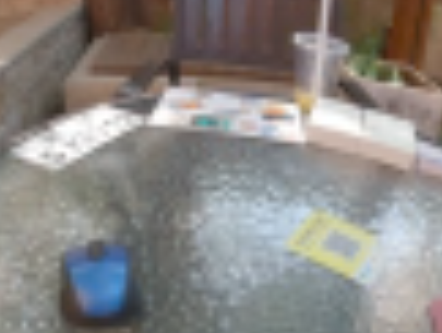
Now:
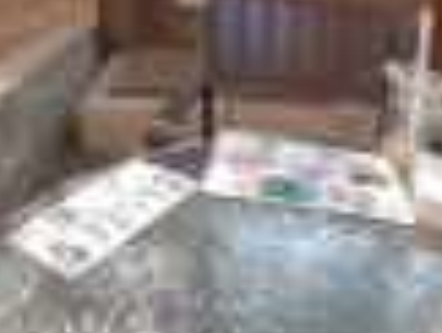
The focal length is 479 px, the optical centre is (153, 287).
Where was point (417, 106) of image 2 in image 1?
[319, 64]
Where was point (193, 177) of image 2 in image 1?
[143, 115]
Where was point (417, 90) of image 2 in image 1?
[318, 51]
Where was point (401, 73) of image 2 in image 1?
[306, 41]
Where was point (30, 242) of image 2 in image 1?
[26, 153]
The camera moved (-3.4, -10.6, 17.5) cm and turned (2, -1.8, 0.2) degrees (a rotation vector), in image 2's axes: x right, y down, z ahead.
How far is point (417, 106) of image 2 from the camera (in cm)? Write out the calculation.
Same point in image 1: (319, 64)
Lens distortion: too large to triangulate
Depth by eye ≈ 44.7 cm
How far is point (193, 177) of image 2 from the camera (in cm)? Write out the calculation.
Same point in image 1: (143, 115)
Lens distortion: too large to triangulate
Depth by eye ≈ 46.8 cm
